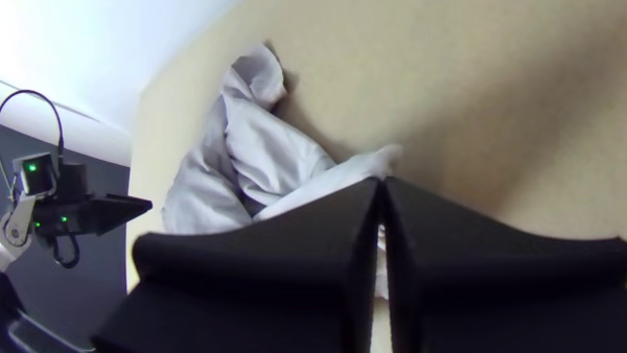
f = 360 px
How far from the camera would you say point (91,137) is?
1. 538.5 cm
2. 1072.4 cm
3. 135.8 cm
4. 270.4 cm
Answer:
3
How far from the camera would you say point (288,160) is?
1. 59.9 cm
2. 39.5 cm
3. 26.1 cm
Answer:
2
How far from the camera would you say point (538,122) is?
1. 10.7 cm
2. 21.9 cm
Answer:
2
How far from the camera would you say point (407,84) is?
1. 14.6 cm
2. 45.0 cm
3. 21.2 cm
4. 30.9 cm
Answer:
4
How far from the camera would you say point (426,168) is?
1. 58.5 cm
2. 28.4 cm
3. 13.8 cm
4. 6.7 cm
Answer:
2
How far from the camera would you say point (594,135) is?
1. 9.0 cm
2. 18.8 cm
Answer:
2
